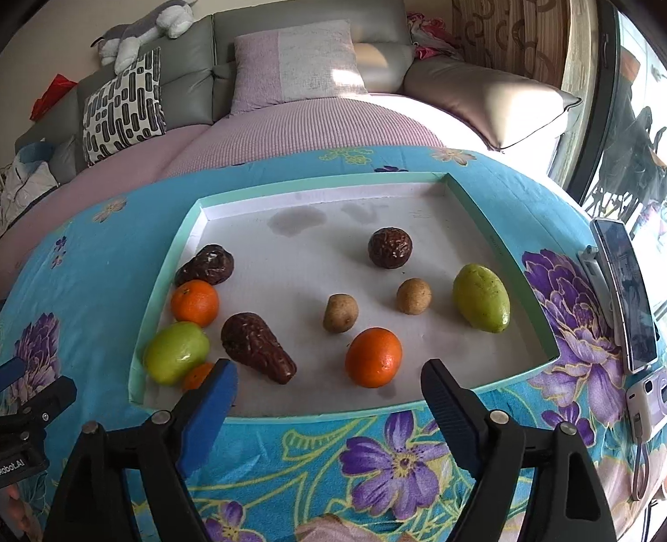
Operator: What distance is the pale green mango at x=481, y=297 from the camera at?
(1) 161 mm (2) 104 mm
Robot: (1)
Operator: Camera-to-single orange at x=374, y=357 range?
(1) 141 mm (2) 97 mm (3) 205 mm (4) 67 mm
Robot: (1)
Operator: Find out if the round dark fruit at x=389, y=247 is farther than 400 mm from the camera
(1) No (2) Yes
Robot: (1)
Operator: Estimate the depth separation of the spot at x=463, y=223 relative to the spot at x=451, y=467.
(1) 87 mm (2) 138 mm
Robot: (2)
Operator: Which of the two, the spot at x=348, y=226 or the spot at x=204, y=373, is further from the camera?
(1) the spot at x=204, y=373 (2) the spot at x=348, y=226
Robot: (2)
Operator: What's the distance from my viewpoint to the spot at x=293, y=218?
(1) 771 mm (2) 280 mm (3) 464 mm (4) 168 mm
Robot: (2)
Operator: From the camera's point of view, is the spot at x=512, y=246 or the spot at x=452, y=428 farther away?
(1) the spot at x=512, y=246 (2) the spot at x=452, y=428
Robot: (1)
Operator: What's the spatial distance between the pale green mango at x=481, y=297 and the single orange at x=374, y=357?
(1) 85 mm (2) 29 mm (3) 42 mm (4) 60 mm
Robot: (1)
